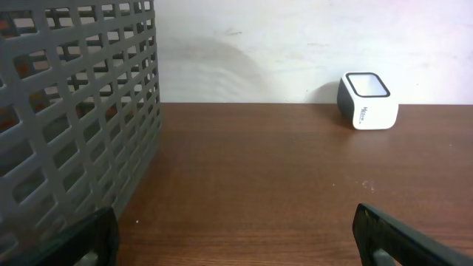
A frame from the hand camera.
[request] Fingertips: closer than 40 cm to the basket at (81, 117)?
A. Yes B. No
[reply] A. Yes
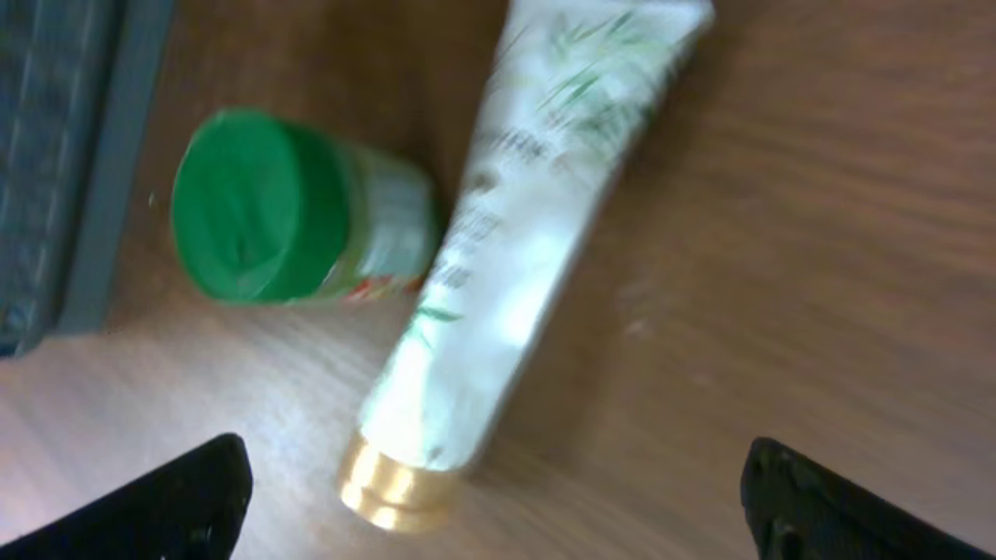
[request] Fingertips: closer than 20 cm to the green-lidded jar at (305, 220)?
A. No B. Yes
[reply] B. Yes
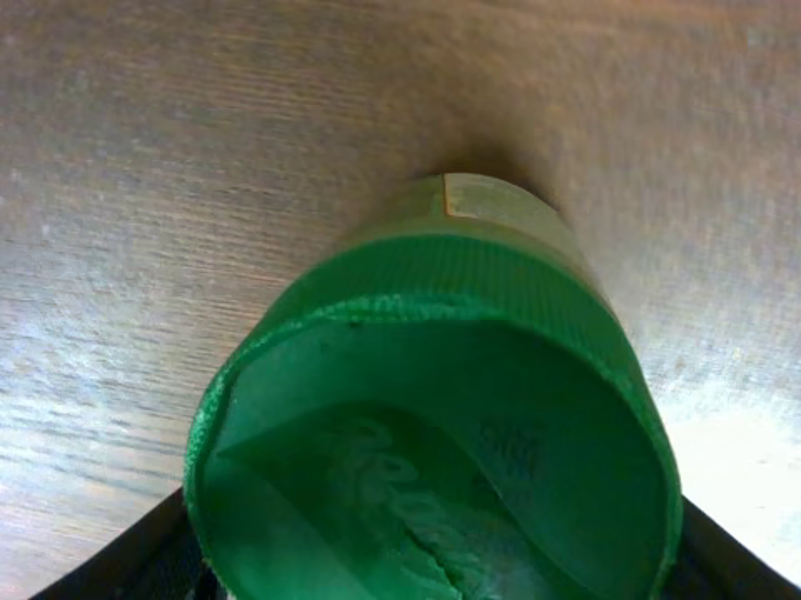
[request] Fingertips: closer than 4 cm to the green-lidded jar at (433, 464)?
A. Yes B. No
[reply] A. Yes
